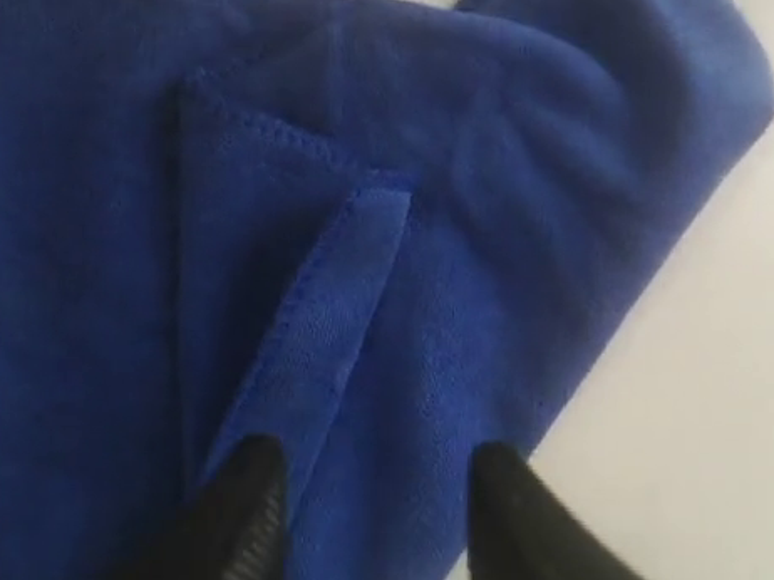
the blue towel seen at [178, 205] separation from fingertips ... 14 cm.
